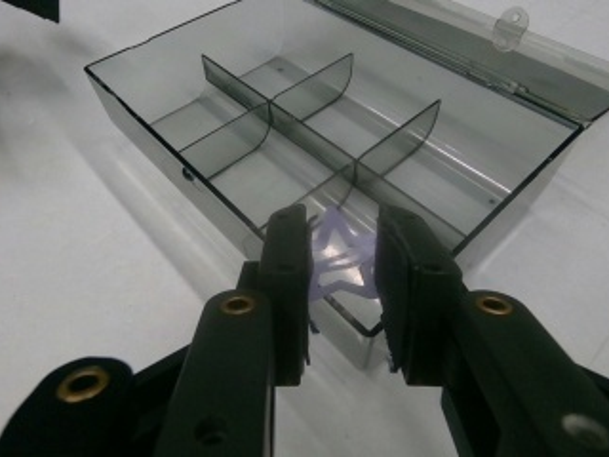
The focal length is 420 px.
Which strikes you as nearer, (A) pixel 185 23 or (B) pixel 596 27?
(A) pixel 185 23

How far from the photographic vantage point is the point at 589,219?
0.185 metres

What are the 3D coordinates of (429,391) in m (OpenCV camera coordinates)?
(0.044, 0.057, 0.145)

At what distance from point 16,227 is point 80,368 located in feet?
0.560

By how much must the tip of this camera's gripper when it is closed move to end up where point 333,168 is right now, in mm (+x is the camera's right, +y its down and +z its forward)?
(4, -35, 84)

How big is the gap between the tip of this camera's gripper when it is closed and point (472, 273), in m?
0.085

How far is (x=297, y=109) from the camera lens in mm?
225

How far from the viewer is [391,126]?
0.744 ft

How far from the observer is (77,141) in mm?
230

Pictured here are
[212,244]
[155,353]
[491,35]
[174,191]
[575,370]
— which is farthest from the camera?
[491,35]

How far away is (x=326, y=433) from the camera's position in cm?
13.8

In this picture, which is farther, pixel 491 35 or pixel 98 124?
pixel 491 35

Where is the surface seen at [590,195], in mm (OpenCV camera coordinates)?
(136, -16, 193)

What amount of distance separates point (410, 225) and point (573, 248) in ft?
0.420

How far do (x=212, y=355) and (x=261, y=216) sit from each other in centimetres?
13.5

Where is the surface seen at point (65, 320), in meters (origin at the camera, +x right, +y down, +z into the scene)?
(-0.096, 0.037, 0.167)

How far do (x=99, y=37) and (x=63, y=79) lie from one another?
0.163 feet

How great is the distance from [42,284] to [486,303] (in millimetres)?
178

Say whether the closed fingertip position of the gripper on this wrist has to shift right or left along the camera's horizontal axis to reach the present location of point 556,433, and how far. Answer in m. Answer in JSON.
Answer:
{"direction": "right", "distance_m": 0.019}

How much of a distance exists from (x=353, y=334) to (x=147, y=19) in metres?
0.301

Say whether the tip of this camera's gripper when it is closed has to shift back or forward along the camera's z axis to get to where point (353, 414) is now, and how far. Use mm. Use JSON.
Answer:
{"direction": "forward", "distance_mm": 29}

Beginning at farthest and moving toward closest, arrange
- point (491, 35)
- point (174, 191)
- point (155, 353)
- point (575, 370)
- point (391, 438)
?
point (491, 35) → point (174, 191) → point (155, 353) → point (391, 438) → point (575, 370)

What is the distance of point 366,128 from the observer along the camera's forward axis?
22.6cm

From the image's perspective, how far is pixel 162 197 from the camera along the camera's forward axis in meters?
0.204

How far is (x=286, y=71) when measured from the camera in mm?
260

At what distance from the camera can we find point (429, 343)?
0.076 meters

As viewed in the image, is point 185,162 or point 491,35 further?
point 491,35
